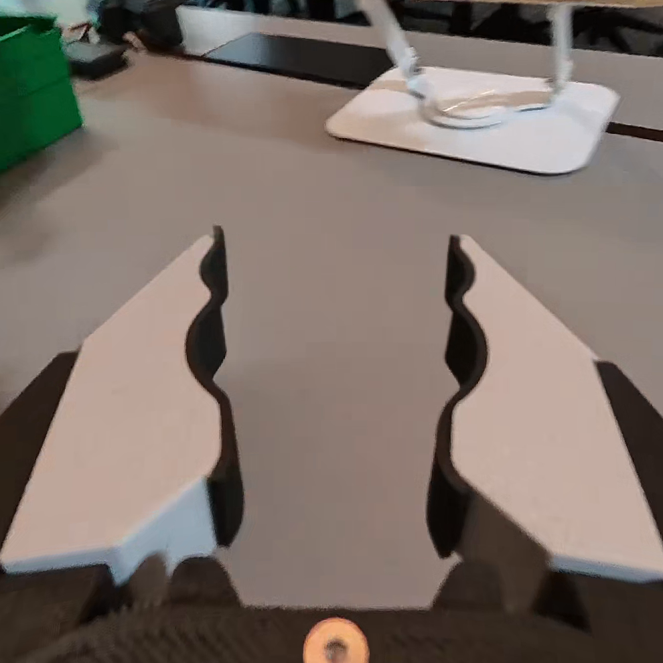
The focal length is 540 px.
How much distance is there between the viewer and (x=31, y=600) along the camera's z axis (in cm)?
6.1

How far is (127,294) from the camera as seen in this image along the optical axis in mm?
351

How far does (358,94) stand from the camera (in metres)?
0.527

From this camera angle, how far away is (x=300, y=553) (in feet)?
0.744

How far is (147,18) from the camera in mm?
655

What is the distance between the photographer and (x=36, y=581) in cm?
6.3

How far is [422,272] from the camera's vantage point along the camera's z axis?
0.332 metres

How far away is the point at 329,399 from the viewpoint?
276 mm
